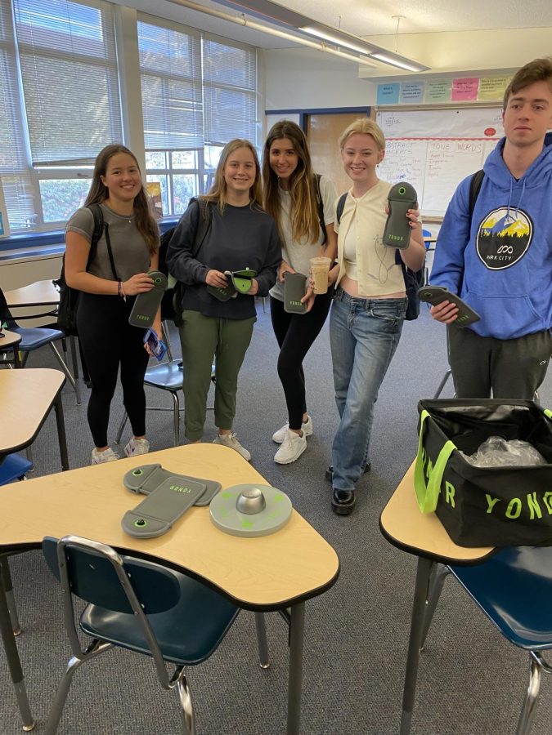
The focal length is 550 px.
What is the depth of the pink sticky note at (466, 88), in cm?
596.9
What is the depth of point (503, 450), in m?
1.274
